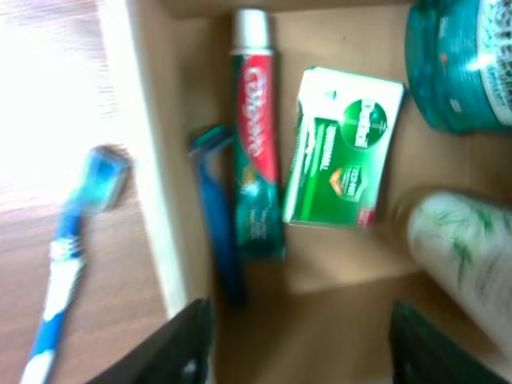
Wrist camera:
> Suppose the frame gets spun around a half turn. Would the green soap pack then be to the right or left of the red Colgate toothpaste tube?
Left.
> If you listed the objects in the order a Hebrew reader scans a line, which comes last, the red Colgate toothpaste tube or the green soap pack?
The red Colgate toothpaste tube.
